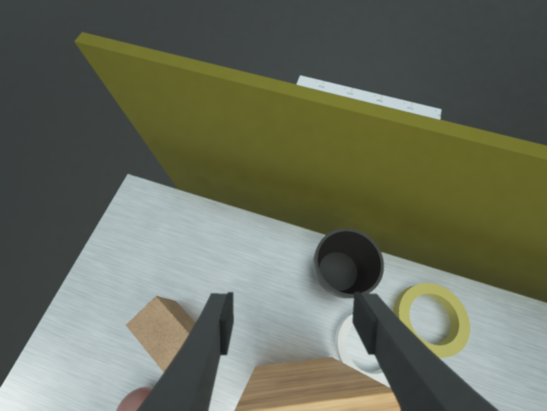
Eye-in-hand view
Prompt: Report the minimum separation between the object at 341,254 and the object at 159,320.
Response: around 7.3 inches

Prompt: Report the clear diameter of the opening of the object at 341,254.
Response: around 3.7 inches

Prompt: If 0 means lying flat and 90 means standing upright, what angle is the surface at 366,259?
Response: around 80°

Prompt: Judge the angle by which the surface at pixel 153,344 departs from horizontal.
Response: around 0°

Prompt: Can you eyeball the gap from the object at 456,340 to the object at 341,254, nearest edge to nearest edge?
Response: around 2.3 inches

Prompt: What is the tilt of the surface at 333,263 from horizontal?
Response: around 0°

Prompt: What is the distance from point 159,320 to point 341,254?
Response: around 12.2 inches

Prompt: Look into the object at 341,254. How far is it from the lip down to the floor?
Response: around 3.2 inches

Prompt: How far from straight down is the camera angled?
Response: around 23°

